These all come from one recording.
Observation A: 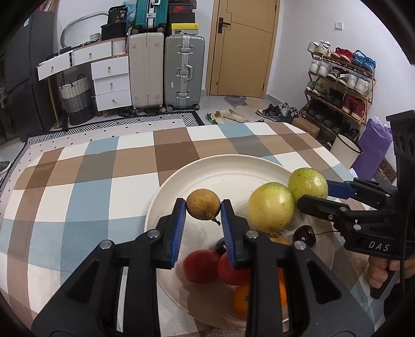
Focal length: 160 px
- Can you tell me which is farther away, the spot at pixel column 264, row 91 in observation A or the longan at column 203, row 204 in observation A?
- The spot at pixel column 264, row 91 in observation A
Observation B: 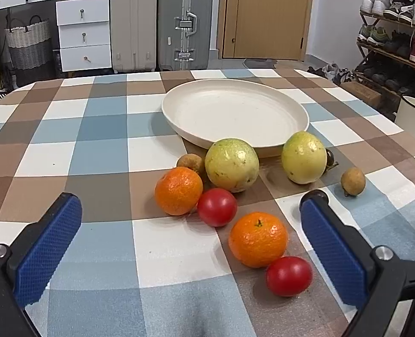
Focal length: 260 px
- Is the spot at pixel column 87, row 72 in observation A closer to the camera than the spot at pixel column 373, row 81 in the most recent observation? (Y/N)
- Y
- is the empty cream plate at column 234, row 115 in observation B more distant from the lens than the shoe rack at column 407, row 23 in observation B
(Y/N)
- N
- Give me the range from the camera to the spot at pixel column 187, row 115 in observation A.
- Approx. 169 centimeters
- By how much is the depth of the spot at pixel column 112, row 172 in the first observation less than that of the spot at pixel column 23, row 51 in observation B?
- 131 centimeters
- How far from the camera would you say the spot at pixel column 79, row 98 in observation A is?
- Approx. 130 centimeters
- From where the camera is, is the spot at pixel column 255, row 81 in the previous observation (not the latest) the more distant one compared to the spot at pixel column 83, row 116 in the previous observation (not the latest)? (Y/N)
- Y
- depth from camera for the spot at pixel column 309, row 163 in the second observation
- Approx. 28 centimeters
